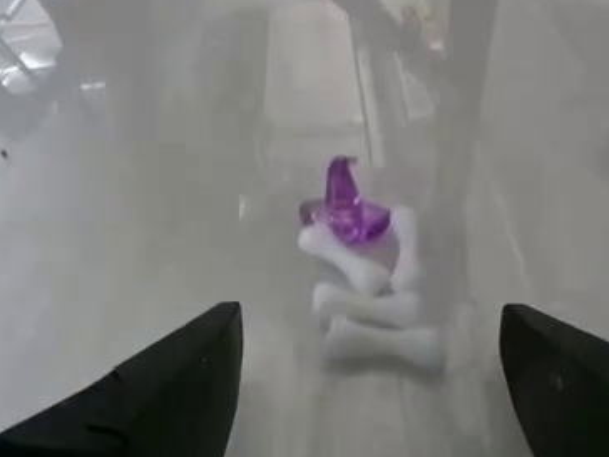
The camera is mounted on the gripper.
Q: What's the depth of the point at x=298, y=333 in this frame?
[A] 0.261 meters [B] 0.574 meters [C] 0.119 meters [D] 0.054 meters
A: C
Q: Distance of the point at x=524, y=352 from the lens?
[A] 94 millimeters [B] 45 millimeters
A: A
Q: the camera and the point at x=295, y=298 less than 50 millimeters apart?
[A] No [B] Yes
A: A
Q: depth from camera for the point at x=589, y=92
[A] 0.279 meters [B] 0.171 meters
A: B
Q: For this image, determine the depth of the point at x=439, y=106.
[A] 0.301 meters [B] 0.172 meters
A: B
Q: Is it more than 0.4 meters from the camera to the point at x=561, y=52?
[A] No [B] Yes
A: A
